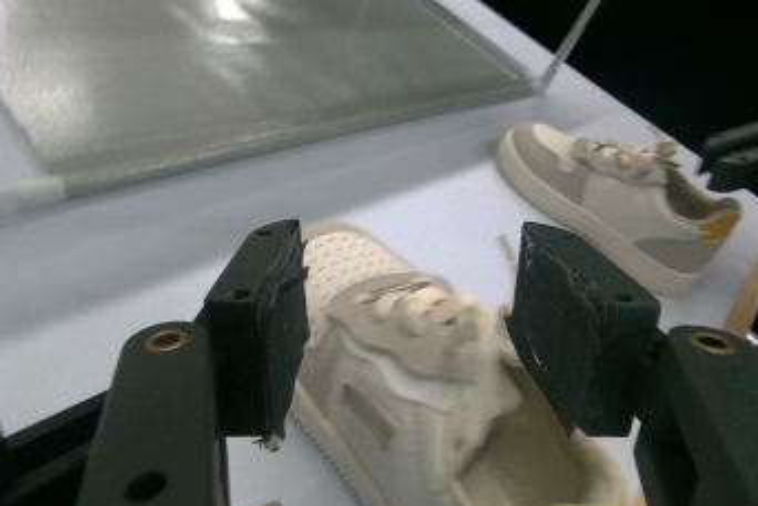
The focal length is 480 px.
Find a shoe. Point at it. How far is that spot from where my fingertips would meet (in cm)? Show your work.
Where the fingertips would meet: pixel (402, 245), depth ≈ 10.8 cm
Shoe: pixel (610, 187), depth ≈ 31.7 cm
Ahead = object depth − fingertip depth = 31.7 − 10.8 = 20.9 cm
Right of the fingertips ≈ 14.7 cm
Down from the fingertips ≈ -4.8 cm
Distance = √(ahead² + right² + down²) = √(20.9² + 14.7² + (-4.8)²) = 26.0 cm
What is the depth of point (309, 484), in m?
0.171
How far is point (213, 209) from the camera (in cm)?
23.9
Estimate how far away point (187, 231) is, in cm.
22.4
